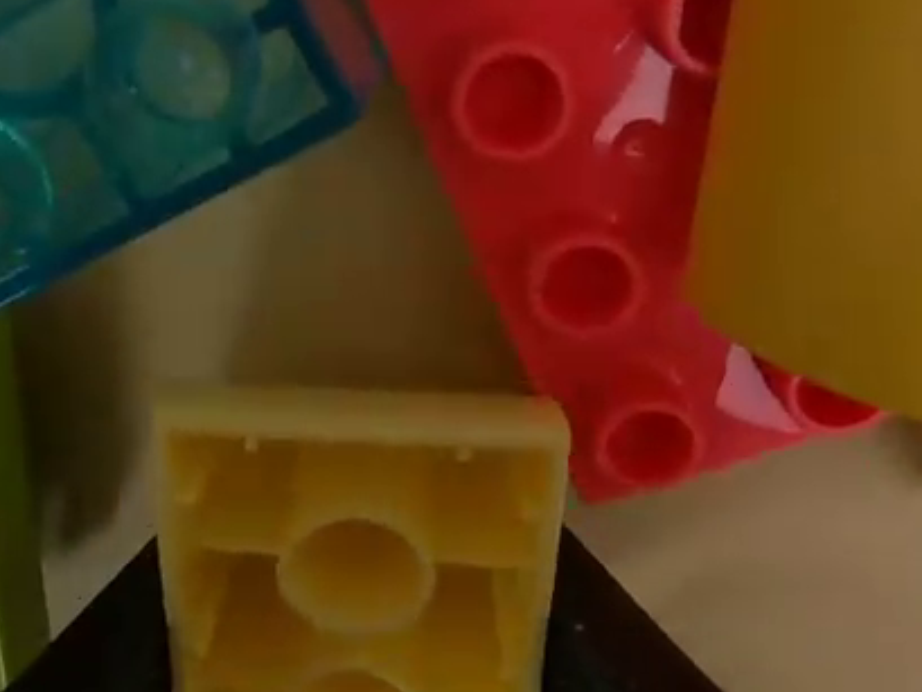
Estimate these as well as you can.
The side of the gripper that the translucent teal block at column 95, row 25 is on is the left.
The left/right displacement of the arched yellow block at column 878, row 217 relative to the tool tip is 3.1 centimetres to the right.
